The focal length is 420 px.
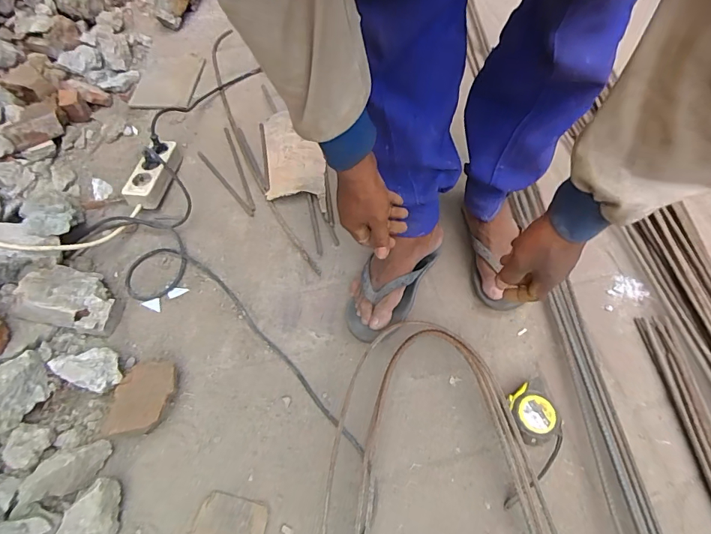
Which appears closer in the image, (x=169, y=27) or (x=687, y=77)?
(x=687, y=77)

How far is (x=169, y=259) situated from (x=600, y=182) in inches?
27.27

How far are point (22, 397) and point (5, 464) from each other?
89mm

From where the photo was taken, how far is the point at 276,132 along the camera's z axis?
91.0 cm

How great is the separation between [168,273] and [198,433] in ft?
0.95

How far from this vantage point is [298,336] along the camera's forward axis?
2.300 feet

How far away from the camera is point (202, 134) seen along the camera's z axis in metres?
0.93

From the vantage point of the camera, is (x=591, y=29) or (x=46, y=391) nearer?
(x=591, y=29)

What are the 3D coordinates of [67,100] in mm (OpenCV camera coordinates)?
(-623, -359, 910)

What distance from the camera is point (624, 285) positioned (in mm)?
707

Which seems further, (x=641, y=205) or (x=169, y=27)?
(x=169, y=27)

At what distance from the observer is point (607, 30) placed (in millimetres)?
435

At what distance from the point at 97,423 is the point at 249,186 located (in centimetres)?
48.6

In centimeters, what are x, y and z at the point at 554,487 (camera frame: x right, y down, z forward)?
(27.8, 30.8, 58.8)

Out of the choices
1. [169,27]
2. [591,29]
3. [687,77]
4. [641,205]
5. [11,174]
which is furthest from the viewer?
[169,27]

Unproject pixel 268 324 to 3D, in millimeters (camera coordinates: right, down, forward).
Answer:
(-147, 97, 716)

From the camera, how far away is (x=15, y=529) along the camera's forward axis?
1.752 ft

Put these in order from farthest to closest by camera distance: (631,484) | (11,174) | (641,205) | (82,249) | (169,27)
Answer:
1. (169,27)
2. (11,174)
3. (82,249)
4. (631,484)
5. (641,205)

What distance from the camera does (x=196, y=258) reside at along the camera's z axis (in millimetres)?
770

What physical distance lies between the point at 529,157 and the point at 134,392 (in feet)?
2.17

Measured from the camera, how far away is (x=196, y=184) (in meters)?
0.84

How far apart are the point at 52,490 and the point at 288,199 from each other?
0.58 meters

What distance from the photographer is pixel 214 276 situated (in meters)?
0.76
